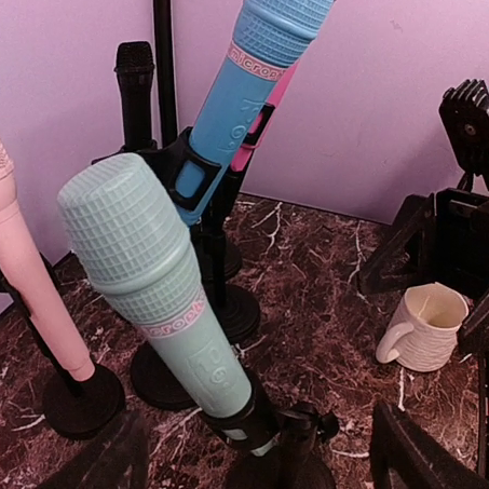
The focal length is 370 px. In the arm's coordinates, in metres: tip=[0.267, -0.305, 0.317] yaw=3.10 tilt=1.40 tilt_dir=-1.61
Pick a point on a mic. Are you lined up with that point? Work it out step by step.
Mic: pixel (134, 68)
Going straight down, the gripper lands: below the image
Offset right in the image ≈ -0.137 m
Offset up in the image ≈ 0.374 m
Image right, in the arm's axes = (cos(yaw), sin(yaw)) = (cos(3.10), sin(3.10)) = (-0.999, 0.042)
Image up, in the arm's axes = (-sin(yaw), cos(yaw)) = (-0.042, -0.999)
Move = offset right × image right + offset up × image up = -0.137 × (-0.999, 0.042) + 0.374 × (-0.042, -0.999) = (0.121, -0.379) m
Goal = tip + move = (0.267, -0.305) + (0.121, -0.379) = (0.388, -0.684) m
Length of the move = √(0.121² + (-0.379)²) = 0.398 m
Lined up (within 0.02 m)? 0.398 ≥ 0.02, so no
